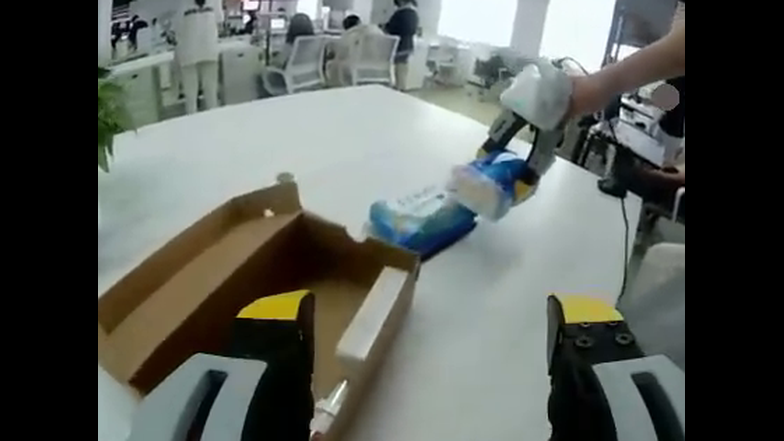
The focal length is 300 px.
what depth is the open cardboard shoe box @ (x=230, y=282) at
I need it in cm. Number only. 26.0
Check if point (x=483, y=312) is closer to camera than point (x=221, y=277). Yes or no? No.
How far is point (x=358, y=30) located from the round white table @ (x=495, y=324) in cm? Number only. 320.0
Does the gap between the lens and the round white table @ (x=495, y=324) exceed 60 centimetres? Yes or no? No.
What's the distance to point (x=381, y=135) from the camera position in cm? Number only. 78.1
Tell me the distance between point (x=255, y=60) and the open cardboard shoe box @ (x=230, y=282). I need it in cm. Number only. 313.0
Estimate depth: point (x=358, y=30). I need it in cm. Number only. 267.7
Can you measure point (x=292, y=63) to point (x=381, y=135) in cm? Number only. 228.0
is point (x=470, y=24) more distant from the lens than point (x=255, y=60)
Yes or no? Yes.
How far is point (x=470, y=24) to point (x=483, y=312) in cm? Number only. 580.1
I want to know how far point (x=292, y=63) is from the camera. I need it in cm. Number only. 245.1
